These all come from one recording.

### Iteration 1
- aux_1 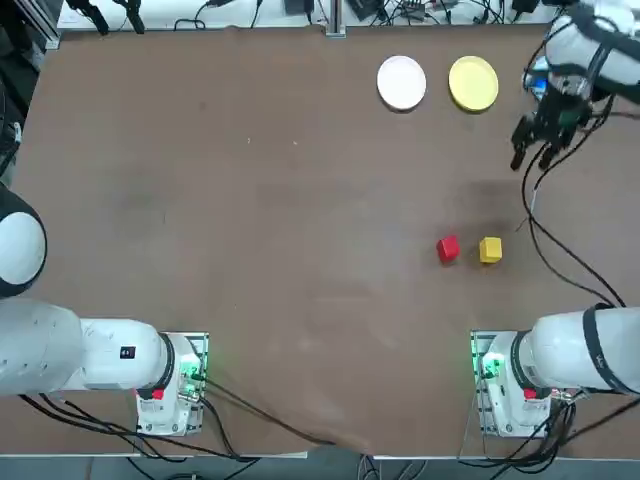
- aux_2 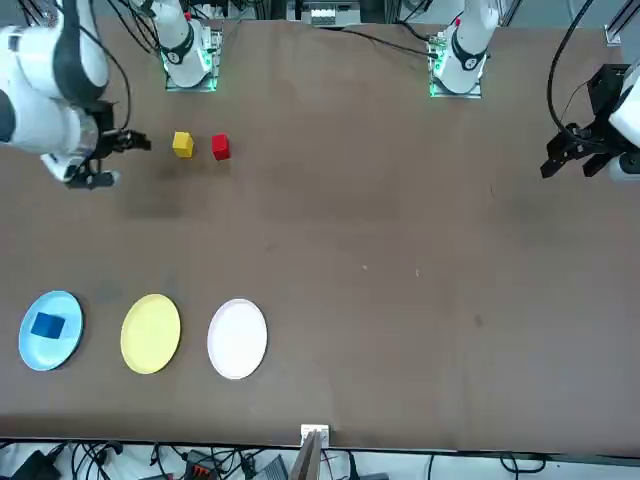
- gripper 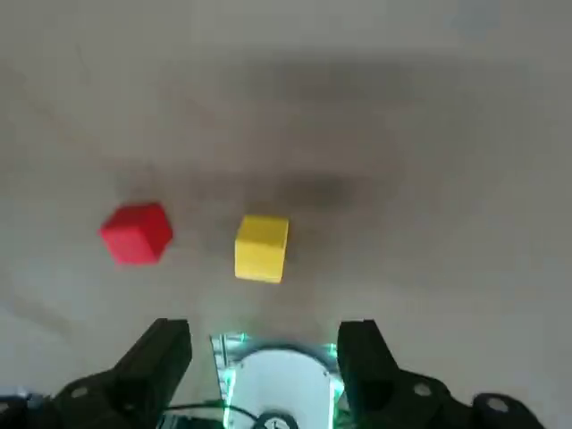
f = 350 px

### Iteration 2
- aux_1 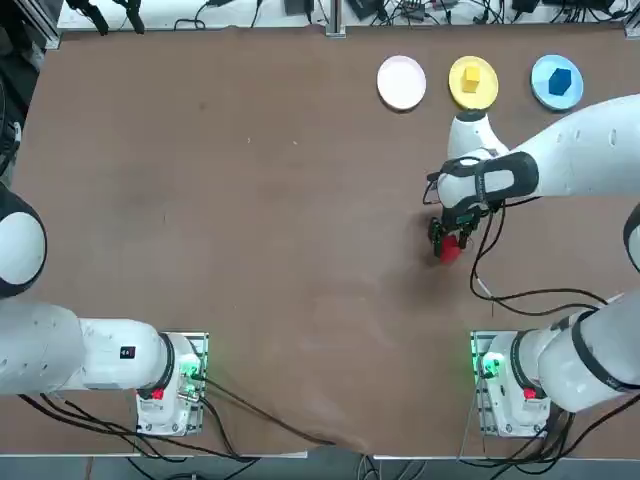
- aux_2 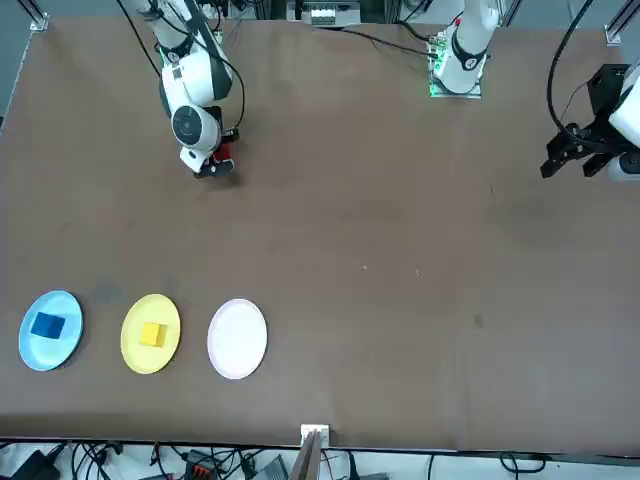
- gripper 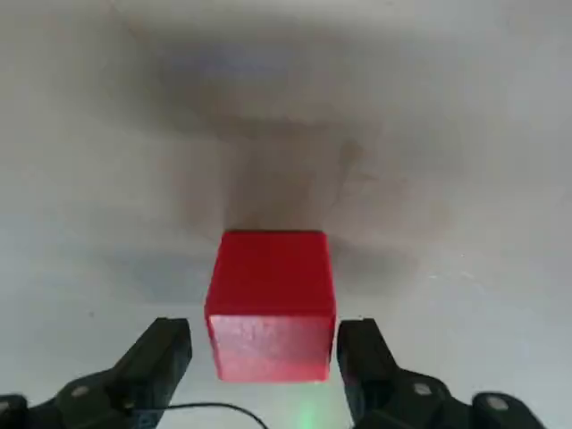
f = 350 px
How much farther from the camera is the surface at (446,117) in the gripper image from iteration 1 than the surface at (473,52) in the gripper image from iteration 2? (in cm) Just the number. 17.8
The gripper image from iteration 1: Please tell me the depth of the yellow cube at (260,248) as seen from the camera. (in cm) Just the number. 33.8
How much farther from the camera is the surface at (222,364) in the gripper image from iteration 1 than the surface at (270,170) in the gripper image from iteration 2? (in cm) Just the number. 40.4
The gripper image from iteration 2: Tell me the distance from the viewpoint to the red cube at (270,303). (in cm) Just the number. 12.9
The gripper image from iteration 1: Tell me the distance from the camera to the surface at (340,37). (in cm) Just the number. 27.1
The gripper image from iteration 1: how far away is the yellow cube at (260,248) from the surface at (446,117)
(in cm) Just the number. 20.6
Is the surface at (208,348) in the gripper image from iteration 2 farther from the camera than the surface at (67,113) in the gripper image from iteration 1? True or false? false
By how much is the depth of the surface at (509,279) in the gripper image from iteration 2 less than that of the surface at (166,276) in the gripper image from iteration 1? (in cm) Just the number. 26.1
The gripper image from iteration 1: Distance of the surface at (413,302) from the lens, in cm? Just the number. 42.9
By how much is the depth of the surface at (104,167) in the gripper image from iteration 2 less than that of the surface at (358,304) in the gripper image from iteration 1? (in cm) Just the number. 29.4
